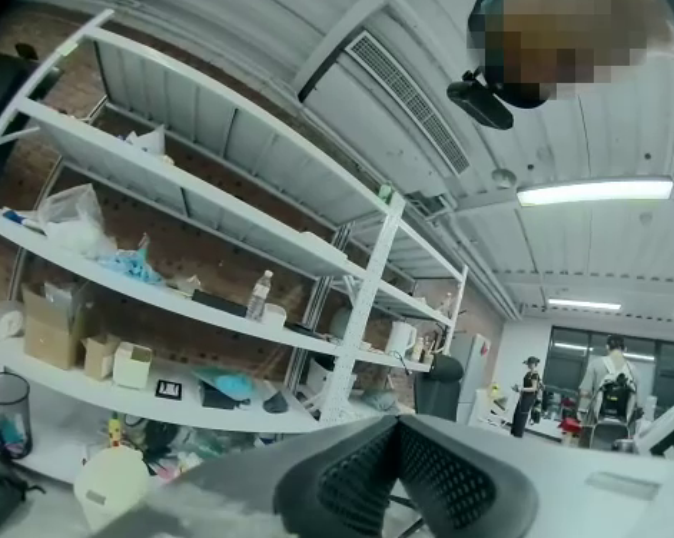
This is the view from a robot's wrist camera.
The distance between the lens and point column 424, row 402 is 987mm.
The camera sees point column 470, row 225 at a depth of 2308mm.
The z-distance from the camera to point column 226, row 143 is 1147mm.
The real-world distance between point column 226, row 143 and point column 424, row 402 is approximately 1824mm.
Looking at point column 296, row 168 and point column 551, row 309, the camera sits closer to point column 296, row 168.
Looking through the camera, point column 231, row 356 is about 1293mm away.
